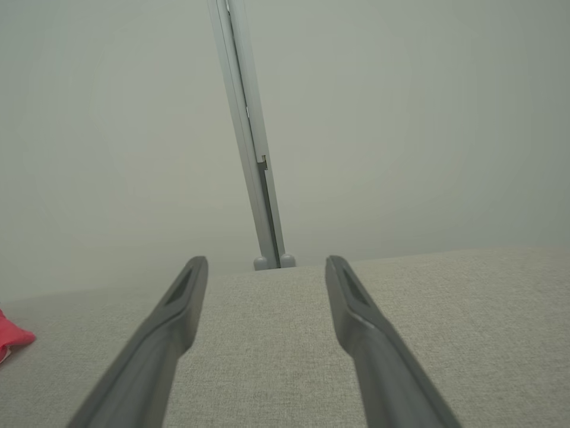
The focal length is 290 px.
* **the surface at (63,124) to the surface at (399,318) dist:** 833 mm.
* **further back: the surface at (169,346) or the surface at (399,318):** The surface at (399,318).
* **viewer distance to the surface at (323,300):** 341 mm.
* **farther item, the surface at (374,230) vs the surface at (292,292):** The surface at (374,230).
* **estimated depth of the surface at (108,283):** 828 mm.
